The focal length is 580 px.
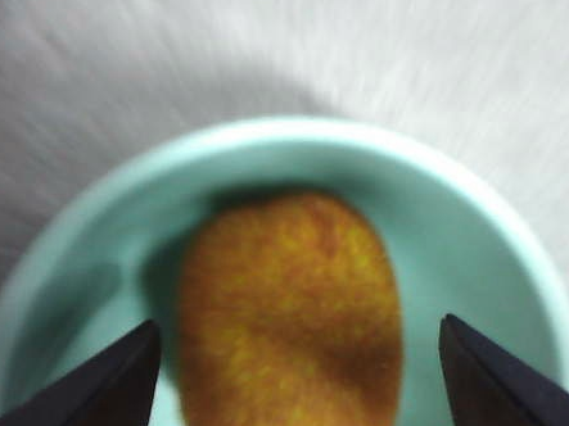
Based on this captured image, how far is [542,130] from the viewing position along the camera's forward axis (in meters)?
0.182

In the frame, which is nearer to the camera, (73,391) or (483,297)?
(73,391)

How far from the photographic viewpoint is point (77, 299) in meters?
0.137

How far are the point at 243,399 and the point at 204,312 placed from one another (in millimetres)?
21

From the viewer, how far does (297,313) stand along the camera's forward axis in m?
0.129

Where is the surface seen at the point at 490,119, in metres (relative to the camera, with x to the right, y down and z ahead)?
(0.064, -0.029, 0.180)

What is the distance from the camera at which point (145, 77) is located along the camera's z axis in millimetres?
166

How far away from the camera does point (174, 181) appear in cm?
12.5

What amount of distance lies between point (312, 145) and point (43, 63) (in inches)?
3.47

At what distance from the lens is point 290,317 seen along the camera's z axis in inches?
5.09

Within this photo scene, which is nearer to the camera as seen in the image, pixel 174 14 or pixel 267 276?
pixel 267 276

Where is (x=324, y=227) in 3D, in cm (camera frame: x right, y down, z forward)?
(0.9, 0.3, 13.3)

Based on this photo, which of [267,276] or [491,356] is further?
[267,276]

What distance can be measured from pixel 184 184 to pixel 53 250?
1.18 inches

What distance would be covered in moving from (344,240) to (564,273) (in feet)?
0.300

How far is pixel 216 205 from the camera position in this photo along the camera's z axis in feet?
0.475

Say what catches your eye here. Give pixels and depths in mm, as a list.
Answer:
- bowl (486,232): 126 mm

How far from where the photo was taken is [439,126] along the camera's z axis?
17.8 centimetres
